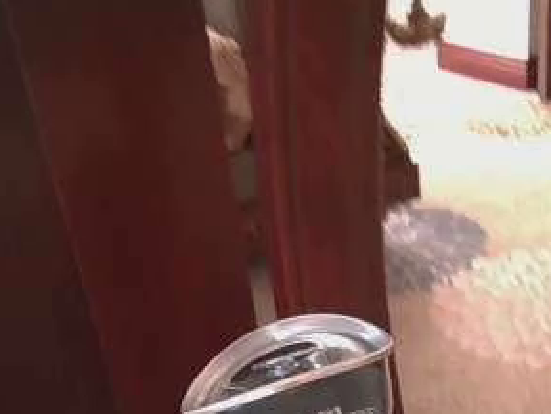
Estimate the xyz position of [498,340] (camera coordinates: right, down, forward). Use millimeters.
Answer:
(318, 191, 1074)

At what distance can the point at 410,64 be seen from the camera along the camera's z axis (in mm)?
2548

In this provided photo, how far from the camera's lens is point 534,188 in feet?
5.01

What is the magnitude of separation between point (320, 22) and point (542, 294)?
0.92m

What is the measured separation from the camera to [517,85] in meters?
2.11

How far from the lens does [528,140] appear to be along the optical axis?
1.76 m

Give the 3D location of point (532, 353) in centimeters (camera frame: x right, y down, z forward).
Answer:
(35.4, 20.3, 103.5)

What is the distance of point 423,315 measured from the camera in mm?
1159

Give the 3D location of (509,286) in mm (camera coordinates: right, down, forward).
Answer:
(370, 128, 1202)

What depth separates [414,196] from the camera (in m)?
1.34

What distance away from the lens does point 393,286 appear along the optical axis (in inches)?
49.29

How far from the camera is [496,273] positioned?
4.088 feet

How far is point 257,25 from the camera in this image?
0.37m

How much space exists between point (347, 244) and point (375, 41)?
121 millimetres
